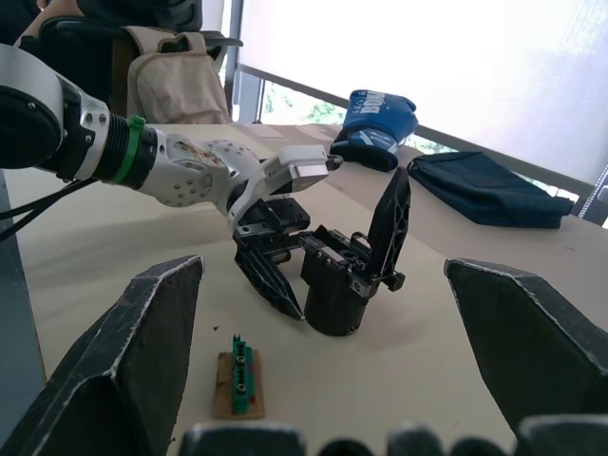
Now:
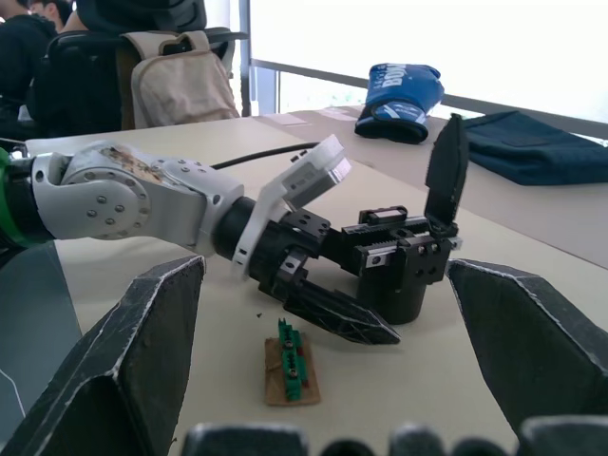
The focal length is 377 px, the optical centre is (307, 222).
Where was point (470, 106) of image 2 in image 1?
[442, 140]
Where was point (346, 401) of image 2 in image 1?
[287, 418]
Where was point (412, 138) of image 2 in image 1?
[383, 165]
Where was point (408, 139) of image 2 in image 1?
[379, 166]
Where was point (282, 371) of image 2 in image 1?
[231, 386]
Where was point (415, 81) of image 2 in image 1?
[392, 111]
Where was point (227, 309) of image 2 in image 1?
hidden
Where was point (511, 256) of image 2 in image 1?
hidden
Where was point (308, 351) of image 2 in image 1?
[258, 367]
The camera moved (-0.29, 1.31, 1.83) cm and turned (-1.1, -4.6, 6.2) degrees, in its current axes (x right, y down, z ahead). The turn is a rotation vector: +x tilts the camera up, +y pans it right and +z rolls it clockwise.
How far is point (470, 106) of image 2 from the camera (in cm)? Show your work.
Match in image 1: (442, 140)
Lens distortion: small
Without the rotation = (442, 140) rotated by (1.1, 4.6, -6.2) degrees = (467, 113)
Shift in y = 113 - 106 = 7 px, too small to triangulate
Depth by eye ≈ 92.3 cm
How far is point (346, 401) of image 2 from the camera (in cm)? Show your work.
Match in image 1: (287, 418)
Lens distortion: small
Without the rotation = (287, 418) rotated by (1.1, 4.6, -6.2) degrees = (338, 409)
Shift in x = 338 - 346 = -8 px, too small to triangulate
Depth by eye ≈ 19.9 cm
